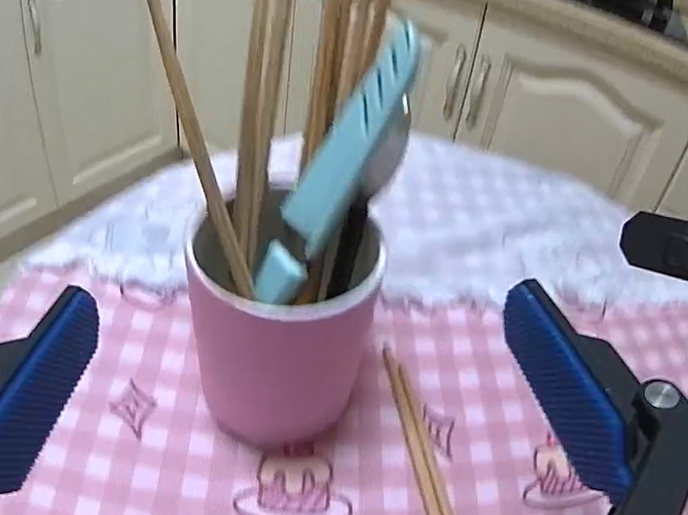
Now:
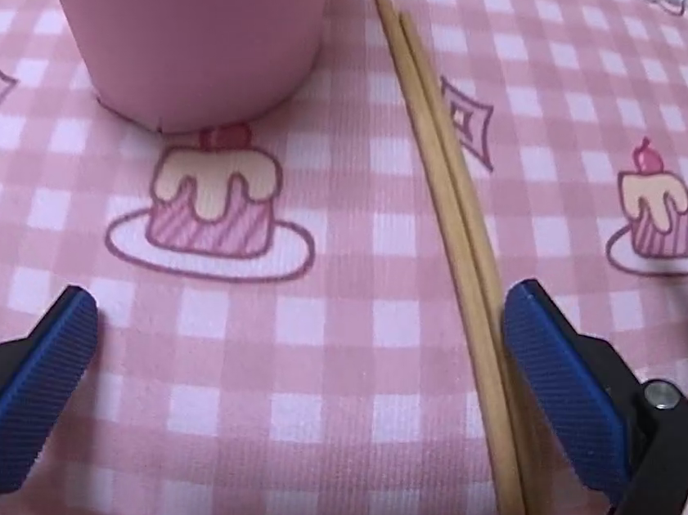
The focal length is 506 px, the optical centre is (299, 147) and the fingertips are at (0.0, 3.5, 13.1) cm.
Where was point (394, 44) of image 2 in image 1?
[395, 388]
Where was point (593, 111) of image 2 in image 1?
[521, 413]
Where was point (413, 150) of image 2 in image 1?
[406, 452]
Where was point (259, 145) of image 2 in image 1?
[319, 453]
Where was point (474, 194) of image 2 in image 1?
[440, 475]
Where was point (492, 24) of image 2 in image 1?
[457, 364]
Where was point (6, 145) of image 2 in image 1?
[157, 445]
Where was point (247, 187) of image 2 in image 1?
[313, 477]
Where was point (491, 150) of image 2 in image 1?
[452, 448]
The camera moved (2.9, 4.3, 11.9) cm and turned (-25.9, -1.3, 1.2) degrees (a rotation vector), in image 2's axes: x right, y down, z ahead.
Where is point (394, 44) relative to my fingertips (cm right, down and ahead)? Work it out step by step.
Match in image 1: (395, 388)
Lens distortion: too large to triangulate
Depth ~ 16.5 cm
Right of the camera ~ 3.2 cm
Down from the camera ~ -3.5 cm
From the fingertips = (right, down, depth) - fingertips = (3.2, -3.5, 16.5) - (0.0, 3.5, 13.1) = (3.2, -7.0, 3.4) cm
Between the fingers? no
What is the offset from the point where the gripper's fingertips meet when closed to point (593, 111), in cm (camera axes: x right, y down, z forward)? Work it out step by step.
Match in image 1: (521, 413)
Lens distortion: too large to triangulate
Depth ~ 15.9 cm
Right of the camera ~ 10.5 cm
Down from the camera ~ -1.3 cm
From the fingertips = (right, down, depth) - fingertips = (10.5, -1.3, 15.9) - (0.0, 3.5, 13.1) = (10.5, -4.8, 2.8) cm
Between the fingers? no
